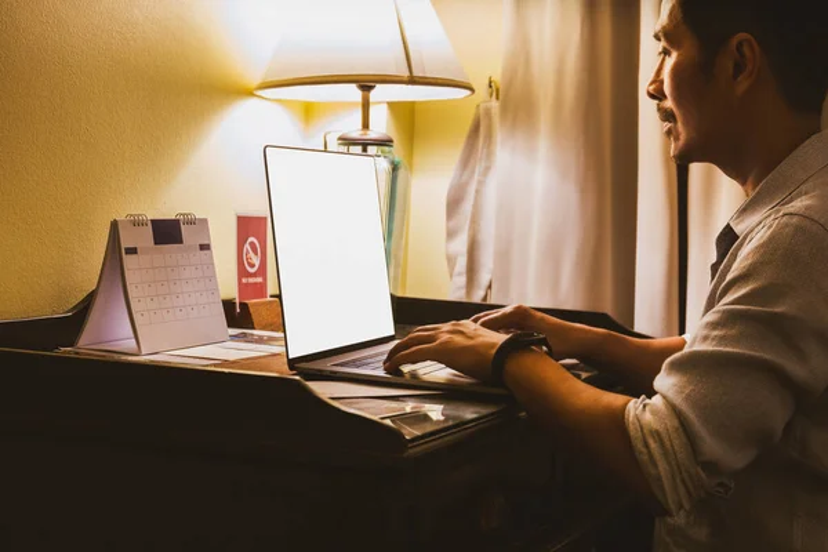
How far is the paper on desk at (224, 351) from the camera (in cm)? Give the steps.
Edges: (166, 352), (284, 351)
True size ≈ 16.9 cm
Size in pixels = √((284 − 166)² + (352 − 351)²) = 118 px
Focal length ≈ 1000 px
Depth = focal length × true size / size in pixels = 1000 × 16.9 / 118 = 143.2 cm
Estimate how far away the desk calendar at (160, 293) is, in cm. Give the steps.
Edges: (77, 339), (228, 339)
True size ≈ 21.3 cm
Size in pixels = 228 − 77 = 151 px
Depth = focal length × true size / size in pixels = 1000 × 21.3 / 151 = 141.1 cm
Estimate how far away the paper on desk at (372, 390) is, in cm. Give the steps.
Edges: (306, 384), (440, 393)
True size ≈ 15.9 cm
Size in pixels = √((440 − 306)² + (393 − 384)²) = 134 px
Depth = focal length × true size / size in pixels = 1000 × 15.9 / 134 = 118.7 cm
